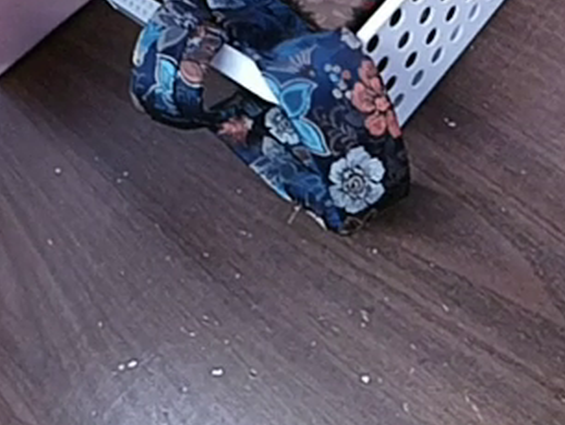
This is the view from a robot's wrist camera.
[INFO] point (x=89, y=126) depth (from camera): 386 mm
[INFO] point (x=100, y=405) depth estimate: 311 mm
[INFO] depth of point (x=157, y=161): 352 mm
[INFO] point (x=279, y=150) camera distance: 255 mm
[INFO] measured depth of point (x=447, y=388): 246 mm
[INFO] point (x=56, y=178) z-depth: 382 mm
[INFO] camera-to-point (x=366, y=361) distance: 265 mm
